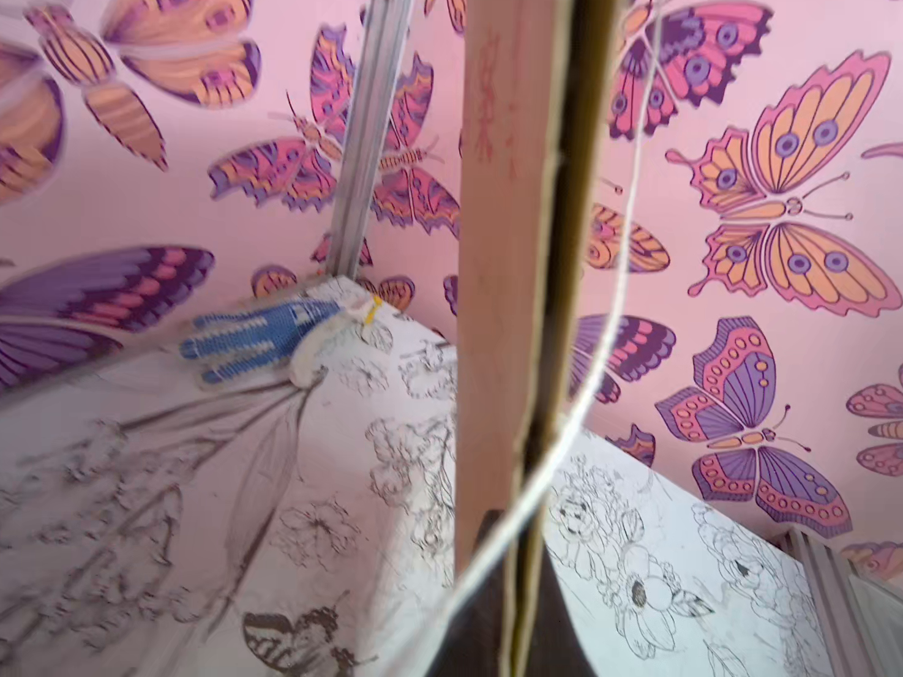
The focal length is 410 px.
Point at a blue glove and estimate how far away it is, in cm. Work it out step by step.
Position in the image: (243, 341)
Edge pixels: (255, 311), (269, 366)
Size in pixels = sqrt((269 - 255)^2 + (366 - 311)^2) = 57 px
Actual size: about 6.5 cm
Distance = focal length * actual size / size in pixels = 410 * 6.5 / 57 = 46.8 cm
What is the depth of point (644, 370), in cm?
54.0
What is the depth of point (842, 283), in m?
0.434
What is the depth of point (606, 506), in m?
0.455
